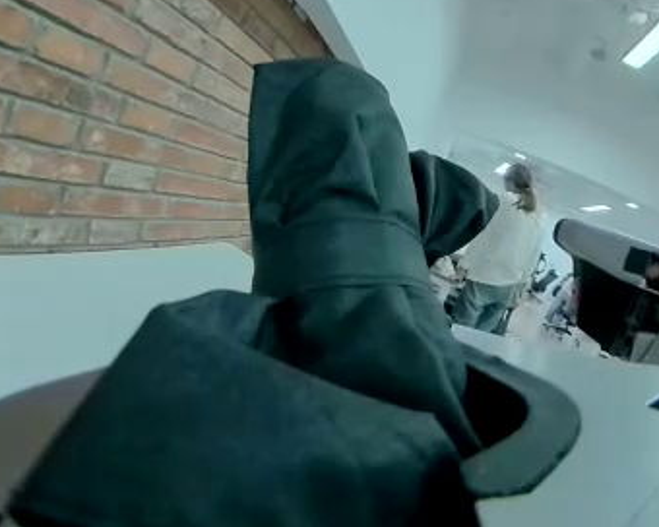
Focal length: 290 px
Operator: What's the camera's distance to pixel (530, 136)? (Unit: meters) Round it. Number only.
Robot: 2.5
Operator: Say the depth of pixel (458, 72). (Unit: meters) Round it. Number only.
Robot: 2.5
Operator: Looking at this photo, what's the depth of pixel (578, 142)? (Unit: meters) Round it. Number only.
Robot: 2.3
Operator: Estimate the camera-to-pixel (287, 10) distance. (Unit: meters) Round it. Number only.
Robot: 0.5
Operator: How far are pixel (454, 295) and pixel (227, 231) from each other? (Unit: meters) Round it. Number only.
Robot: 1.4
